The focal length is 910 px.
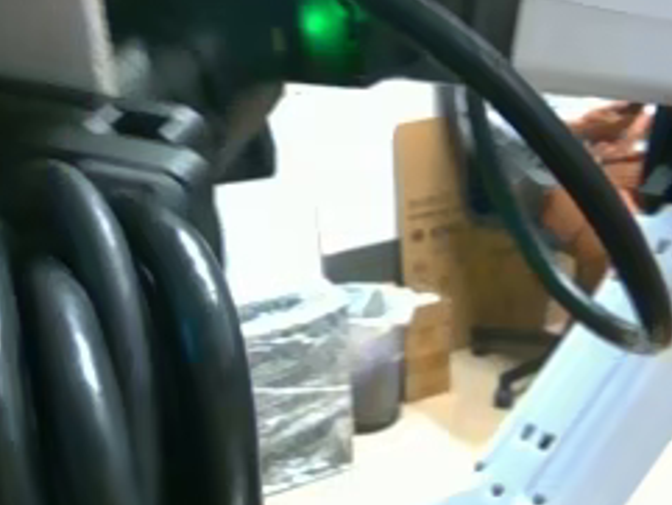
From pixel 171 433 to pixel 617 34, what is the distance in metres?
0.298

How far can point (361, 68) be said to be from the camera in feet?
0.871

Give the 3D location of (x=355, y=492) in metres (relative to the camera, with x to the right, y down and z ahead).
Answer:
(0.047, 0.628, 2.367)

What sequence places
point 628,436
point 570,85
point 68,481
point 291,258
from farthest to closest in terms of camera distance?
point 291,258 → point 628,436 → point 570,85 → point 68,481

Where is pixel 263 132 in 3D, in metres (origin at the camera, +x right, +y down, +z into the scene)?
(-0.023, -0.037, 0.286)

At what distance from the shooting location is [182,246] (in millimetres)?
86

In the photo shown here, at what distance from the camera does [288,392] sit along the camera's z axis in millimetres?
2355

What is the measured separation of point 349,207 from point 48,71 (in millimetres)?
2679

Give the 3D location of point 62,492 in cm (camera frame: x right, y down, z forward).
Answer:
(-2.0, 1.8, 6.4)

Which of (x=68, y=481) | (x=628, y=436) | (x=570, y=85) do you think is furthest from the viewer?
(x=628, y=436)

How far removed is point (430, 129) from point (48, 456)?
109.06 inches

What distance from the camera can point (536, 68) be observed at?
0.318 m

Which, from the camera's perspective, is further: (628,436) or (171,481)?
(628,436)

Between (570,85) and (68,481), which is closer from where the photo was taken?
(68,481)

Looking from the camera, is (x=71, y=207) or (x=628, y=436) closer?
(x=71, y=207)

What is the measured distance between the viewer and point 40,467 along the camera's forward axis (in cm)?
6.5

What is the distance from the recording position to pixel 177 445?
0.077 metres

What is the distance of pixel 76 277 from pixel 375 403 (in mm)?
2591

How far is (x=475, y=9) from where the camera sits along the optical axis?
0.921ft

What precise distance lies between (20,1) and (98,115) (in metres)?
0.026

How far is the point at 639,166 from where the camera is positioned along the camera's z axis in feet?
1.532

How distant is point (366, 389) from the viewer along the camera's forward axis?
2604 millimetres

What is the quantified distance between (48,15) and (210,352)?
116mm
